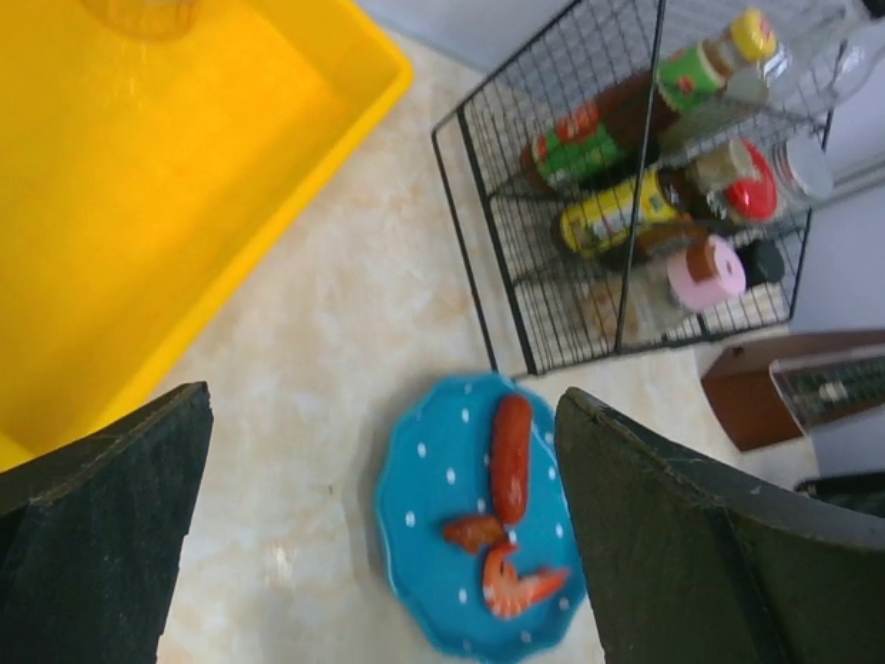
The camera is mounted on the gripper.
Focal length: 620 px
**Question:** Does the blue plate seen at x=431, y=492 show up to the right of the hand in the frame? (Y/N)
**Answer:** Y.

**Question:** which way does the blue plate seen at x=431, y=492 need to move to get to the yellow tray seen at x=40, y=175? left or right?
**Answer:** left

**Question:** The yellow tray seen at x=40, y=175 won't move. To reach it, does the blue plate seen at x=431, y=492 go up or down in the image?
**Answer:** up

